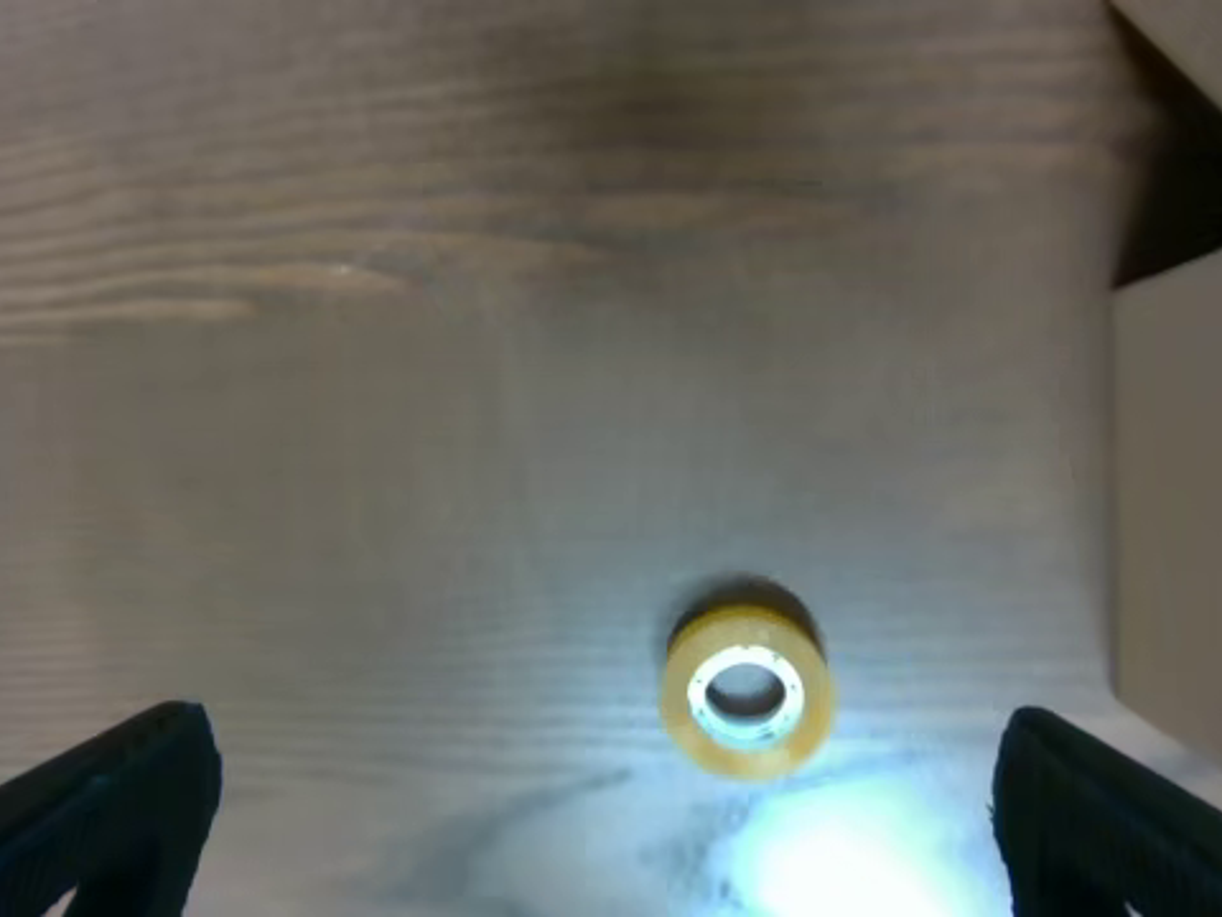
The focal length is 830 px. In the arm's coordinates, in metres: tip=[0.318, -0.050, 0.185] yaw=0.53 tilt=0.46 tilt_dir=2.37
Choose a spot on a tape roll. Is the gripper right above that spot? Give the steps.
Tape roll: at (752, 747)
Going straight down, the gripper lands at: (662, 553)
Offset right in the image ≈ 0.030 m
Offset up in the image ≈ -0.061 m
Image right, in the arm's axes = (cos(yaw), sin(yaw)) = (cos(0.53), sin(0.53)) = (0.863, 0.506)
Image up, in the arm's axes = (-sin(yaw), cos(yaw)) = (-0.506, 0.863)
Move = offset right × image right + offset up × image up = 0.030 × (0.863, 0.506) + (-0.061) × (-0.506, 0.863) = (0.057, -0.037) m
Target = tip + move = (0.318, -0.050) + (0.057, -0.037) = (0.375, -0.087) m
Distance to move = √(0.057² + (-0.037)²) = 0.068 m
Lined up (within 0.02 m)? 0.068 ≥ 0.02, so no
